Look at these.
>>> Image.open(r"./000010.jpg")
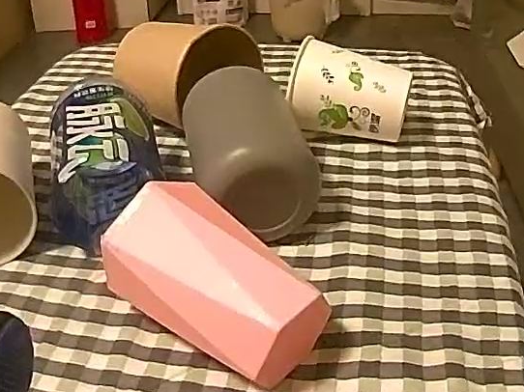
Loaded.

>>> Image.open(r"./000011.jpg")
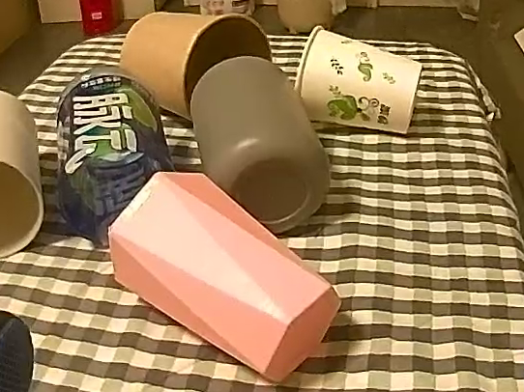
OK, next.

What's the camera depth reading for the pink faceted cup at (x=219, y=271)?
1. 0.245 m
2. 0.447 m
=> 1. 0.245 m
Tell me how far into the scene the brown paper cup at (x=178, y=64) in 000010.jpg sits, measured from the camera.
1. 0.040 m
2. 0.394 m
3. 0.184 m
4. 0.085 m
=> 2. 0.394 m
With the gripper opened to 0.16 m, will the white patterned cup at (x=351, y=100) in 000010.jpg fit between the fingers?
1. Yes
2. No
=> 1. Yes
